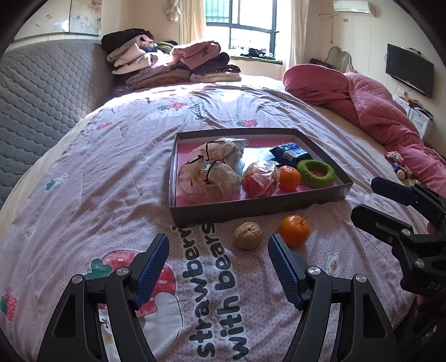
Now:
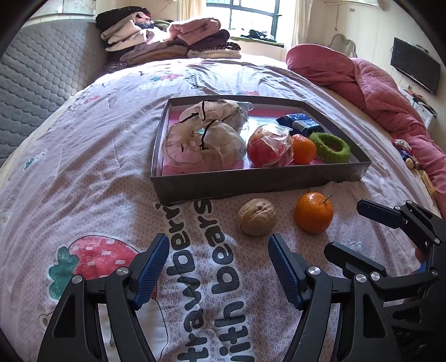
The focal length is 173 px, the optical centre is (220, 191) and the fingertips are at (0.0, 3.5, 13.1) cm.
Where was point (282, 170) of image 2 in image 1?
[269, 199]
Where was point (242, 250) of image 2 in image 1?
[236, 259]
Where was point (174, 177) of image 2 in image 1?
[187, 207]
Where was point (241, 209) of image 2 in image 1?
[236, 230]
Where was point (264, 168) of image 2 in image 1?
[254, 199]
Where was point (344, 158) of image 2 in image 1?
[327, 181]
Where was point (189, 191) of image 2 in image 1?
[197, 216]
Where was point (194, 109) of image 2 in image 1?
[200, 151]
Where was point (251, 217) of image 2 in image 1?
[243, 236]
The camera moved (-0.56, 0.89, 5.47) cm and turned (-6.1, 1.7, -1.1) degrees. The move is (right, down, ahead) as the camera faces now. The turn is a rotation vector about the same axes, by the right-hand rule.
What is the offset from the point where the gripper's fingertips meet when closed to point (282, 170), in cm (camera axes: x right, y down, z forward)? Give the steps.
Same point in image 1: (269, 199)
Lens distortion: too large to triangulate
Depth ≈ 16.0 cm
Right of the camera ≈ 6.1 cm
Down from the camera ≈ -2.0 cm
Offset = (right, down, depth) - fingertips = (6.1, -2.0, 16.0) - (0.0, 3.5, 13.1) = (6.1, -5.5, 2.9) cm
Between the fingers? no
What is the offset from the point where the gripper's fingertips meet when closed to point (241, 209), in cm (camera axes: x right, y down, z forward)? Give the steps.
Same point in image 1: (236, 230)
Lens distortion: small
With the camera's turn undone = (236, 230) rotated by (6.1, -1.7, 1.1) degrees = (230, 211)
Parallax in x = 230 - 241 = -11 px
Pixels from centre = 230 - 220 = 10 px
Depth = (focal length * move right - pixels from centre * move ahead) / parallax = (173 * (-0.56) - 10 * 5.47) / (-11) = (-96.88 - 54.7) / (-11) = -151.58 / (-11) = 13.8 cm
Right of the camera = (x - centre x) * depth / focal length = (241 - 220) * 13.8 / 173 = 1.7 cm
Down from the camera = (y - centre y) * depth / focal length = (209 - 191) * 13.8 / 173 = 1.4 cm
Offset = (right, down, depth) - fingertips = (1.7, 1.4, 13.8) - (0.0, 3.5, 13.1) = (1.7, -2.1, 0.7) cm
Between the fingers? maybe
